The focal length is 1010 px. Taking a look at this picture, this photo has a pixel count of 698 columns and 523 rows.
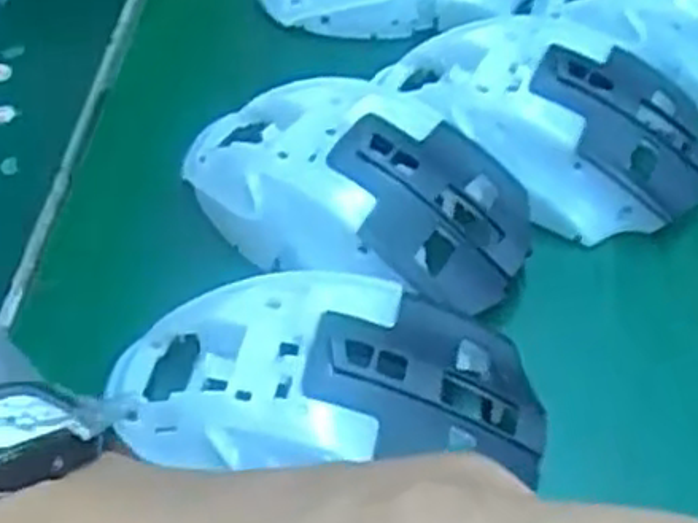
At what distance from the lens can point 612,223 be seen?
0.319 metres

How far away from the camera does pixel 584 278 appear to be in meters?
0.311

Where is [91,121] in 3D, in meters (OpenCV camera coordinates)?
(-0.095, -0.052, 0.368)

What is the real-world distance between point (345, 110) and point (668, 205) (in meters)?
0.107

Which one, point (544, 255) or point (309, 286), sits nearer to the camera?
point (309, 286)

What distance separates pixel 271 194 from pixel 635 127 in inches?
4.69

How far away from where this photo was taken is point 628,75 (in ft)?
1.095

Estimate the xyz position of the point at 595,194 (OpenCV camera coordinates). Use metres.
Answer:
(0.078, -0.021, 0.319)

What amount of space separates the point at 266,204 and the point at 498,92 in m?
0.083

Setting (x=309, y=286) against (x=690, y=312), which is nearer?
(x=309, y=286)

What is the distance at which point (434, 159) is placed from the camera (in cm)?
30.9

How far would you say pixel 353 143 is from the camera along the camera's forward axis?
30.1cm

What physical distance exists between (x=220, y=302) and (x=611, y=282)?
0.120 m

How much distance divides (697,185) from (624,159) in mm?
26

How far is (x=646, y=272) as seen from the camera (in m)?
0.314

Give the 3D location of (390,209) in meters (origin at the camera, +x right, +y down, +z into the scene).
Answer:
(0.012, -0.016, 0.300)

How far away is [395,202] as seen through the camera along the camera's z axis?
0.300m

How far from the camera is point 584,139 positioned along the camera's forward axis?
31.8 cm

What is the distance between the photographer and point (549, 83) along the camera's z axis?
322 millimetres
